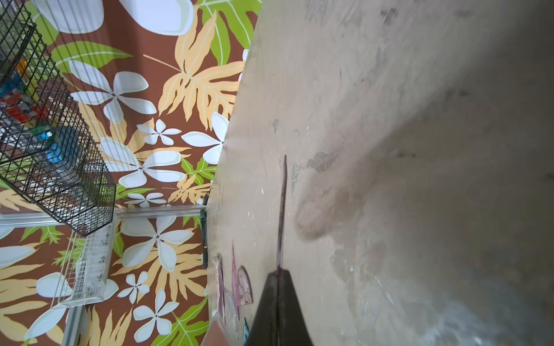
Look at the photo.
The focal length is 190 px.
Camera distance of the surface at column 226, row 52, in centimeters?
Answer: 37.6 centimeters
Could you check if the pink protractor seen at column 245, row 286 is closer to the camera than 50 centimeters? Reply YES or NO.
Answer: YES
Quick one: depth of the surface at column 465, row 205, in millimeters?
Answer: 76 millimeters
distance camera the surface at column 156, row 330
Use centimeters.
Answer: 69.7 centimeters
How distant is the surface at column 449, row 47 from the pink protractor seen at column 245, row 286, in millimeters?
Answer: 356 millimeters
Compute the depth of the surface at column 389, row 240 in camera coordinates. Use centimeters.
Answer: 10.4 centimeters
